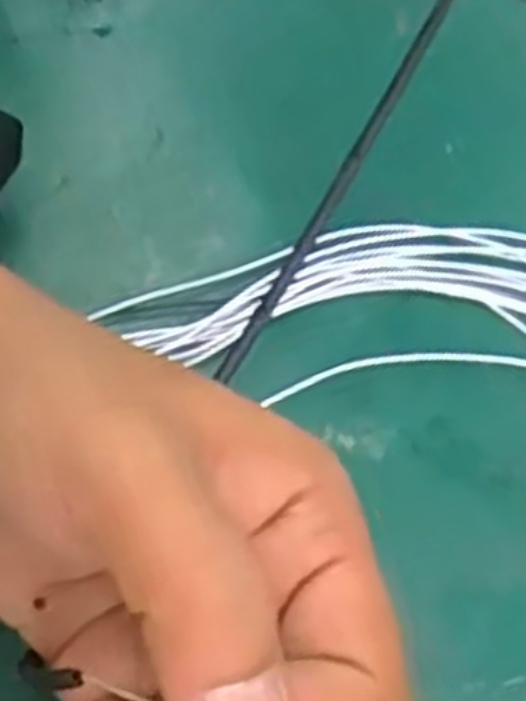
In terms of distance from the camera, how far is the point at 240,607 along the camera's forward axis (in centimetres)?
17.7

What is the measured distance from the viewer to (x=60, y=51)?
1.175 feet

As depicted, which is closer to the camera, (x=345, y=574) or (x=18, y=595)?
(x=345, y=574)

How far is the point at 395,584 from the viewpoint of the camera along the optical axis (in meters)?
0.316

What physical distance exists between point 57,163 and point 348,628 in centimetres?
20.0

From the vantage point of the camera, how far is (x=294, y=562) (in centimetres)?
20.5

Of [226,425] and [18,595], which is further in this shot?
[18,595]

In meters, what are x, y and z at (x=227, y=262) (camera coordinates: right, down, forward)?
(-0.011, -0.029, 0.339)

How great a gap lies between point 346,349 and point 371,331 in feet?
0.037

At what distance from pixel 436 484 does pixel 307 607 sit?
0.133m

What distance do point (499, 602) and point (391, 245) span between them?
0.113 meters

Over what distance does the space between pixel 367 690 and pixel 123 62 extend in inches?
9.44

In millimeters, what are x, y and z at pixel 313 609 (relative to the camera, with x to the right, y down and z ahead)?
(9, 48, 202)

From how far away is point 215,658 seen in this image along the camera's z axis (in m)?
0.175

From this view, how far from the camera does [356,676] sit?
197mm

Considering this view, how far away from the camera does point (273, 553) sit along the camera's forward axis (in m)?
0.206

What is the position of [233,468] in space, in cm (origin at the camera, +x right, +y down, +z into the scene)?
(-0.6, 2.2, 20.6)

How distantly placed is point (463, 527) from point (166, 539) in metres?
0.168

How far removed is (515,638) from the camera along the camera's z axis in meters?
0.319

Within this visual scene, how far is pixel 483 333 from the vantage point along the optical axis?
13.43 inches
